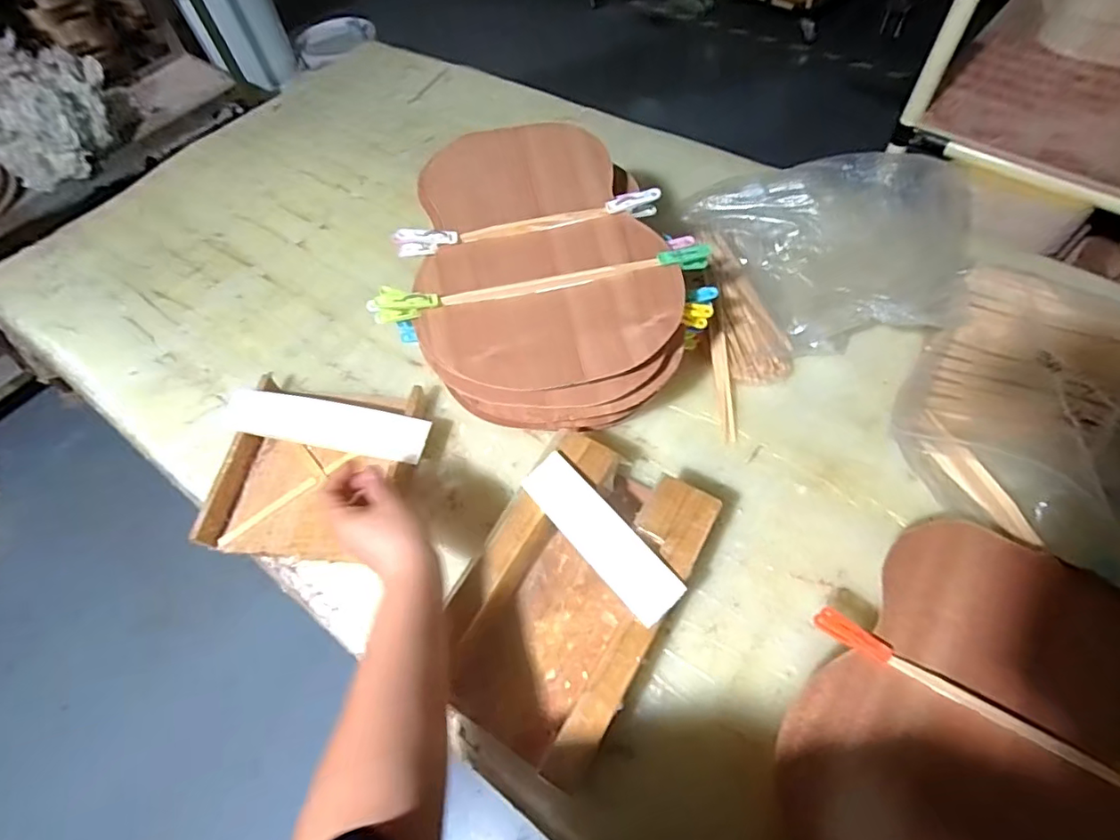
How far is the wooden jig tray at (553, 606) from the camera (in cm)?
50.3
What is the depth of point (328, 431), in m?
0.63
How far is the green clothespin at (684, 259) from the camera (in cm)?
54.2
